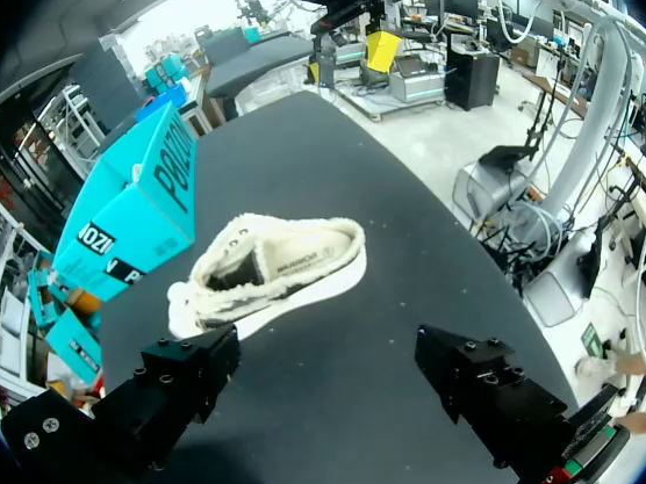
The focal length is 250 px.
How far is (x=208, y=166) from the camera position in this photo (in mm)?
505

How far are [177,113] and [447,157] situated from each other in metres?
1.473

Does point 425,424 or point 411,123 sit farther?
point 411,123

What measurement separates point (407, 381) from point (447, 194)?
3.981 ft

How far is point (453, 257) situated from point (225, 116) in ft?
4.239

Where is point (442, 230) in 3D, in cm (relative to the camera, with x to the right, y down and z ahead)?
(15.8, -1.6, 30.1)

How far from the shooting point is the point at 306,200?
378 millimetres

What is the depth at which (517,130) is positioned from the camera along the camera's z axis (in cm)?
141.0

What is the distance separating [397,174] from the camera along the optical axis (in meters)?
0.370

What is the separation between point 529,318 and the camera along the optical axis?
0.209 m

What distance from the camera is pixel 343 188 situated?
14.79 inches

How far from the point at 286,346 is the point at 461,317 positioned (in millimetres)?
204

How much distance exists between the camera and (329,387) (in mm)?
229

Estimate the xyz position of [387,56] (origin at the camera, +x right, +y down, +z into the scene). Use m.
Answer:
(0.055, -0.162, 0.163)

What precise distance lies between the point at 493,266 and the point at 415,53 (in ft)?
6.428

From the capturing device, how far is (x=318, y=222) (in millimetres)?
283

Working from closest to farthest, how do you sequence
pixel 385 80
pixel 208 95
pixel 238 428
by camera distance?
pixel 238 428 → pixel 208 95 → pixel 385 80

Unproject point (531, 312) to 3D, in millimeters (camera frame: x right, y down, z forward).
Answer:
(854, 289, 705)

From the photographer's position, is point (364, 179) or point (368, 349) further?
point (364, 179)

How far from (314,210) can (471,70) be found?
1.965m

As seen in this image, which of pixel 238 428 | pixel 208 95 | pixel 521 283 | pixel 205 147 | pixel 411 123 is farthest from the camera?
pixel 411 123

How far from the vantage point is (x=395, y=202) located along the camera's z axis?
34.1 centimetres
